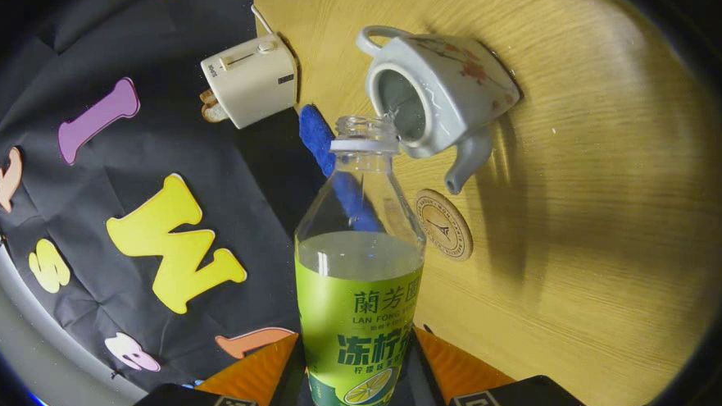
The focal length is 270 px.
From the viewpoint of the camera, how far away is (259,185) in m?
0.539

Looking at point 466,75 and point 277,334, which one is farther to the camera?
point 277,334

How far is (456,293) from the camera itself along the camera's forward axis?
36.4cm

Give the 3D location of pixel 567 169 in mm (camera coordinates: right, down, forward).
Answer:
(124, -27, 121)

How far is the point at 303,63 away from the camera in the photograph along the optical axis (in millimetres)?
374

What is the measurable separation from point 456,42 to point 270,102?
16.07 inches

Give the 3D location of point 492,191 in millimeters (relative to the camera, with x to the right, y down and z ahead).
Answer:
(108, -13, 196)

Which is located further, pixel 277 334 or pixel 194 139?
pixel 277 334

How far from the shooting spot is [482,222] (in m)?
0.229

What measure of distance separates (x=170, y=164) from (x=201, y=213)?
6.07 inches

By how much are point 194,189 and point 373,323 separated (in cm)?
56.1

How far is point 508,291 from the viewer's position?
236 millimetres

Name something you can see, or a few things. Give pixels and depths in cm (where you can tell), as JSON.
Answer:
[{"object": "coaster", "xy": [443, 223], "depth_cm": 28.9}, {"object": "open teapot", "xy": [438, 94], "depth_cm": 9.9}, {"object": "water bottle", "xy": [358, 286]}]

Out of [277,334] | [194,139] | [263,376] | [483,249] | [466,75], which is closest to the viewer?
[263,376]

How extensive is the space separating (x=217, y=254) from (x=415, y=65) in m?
0.594

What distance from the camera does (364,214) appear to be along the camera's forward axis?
0.099 m

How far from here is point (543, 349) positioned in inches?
7.97

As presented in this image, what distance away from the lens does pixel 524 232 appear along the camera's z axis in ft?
0.598
